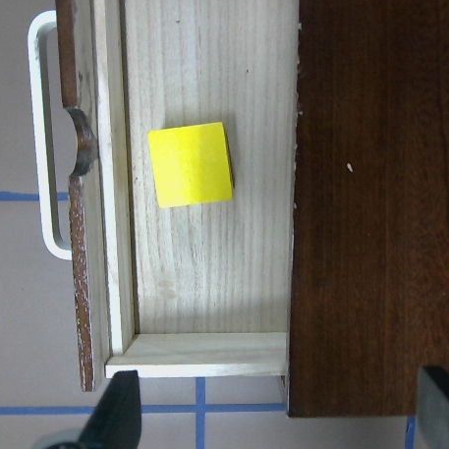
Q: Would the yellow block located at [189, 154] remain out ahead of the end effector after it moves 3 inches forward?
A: yes
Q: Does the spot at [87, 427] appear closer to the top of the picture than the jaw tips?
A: no
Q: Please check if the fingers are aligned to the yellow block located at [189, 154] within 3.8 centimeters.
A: no
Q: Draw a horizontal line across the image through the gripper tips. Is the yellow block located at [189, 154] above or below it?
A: above
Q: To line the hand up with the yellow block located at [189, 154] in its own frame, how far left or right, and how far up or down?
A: left by 1.8 inches, then up by 3.2 inches
